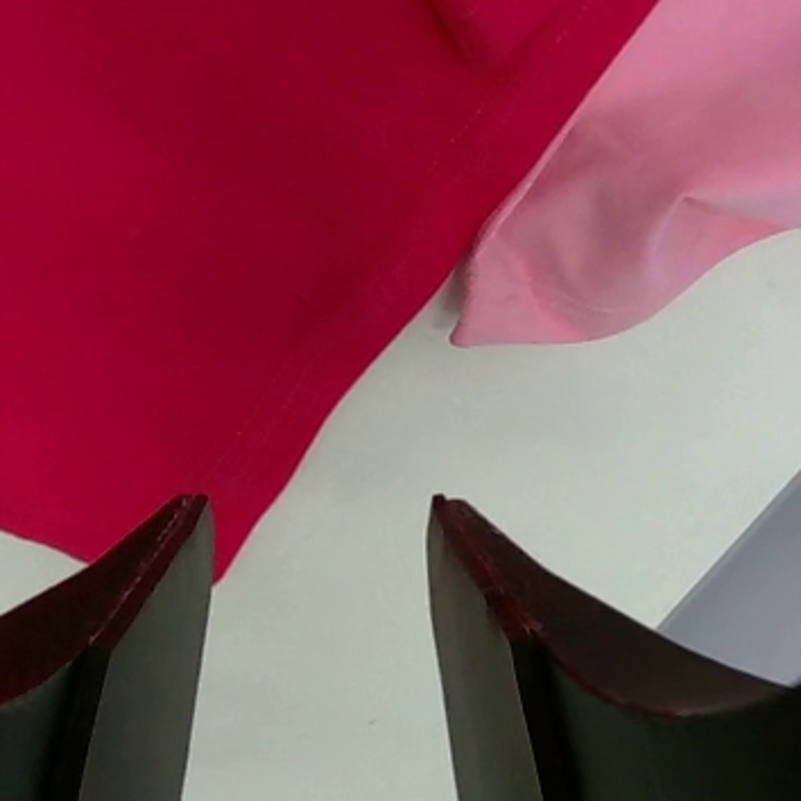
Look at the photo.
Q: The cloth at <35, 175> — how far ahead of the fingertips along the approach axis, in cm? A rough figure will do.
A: approx. 8cm
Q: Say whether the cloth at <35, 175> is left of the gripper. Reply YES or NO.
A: YES
